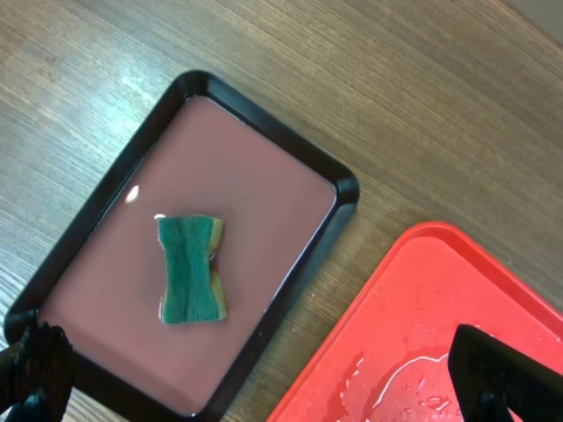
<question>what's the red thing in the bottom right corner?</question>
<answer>A red plastic tray</answer>
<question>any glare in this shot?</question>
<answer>Yes, there's some glare on the table at the left side.</answer>
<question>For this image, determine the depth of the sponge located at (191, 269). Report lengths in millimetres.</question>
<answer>321</answer>
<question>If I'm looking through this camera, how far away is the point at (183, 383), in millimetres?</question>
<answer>333</answer>
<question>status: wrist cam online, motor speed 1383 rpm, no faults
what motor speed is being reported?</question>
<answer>The reported motor speed is 1383 rpm.</answer>
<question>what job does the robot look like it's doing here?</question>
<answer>Wiping or cleaning wet trays</answer>
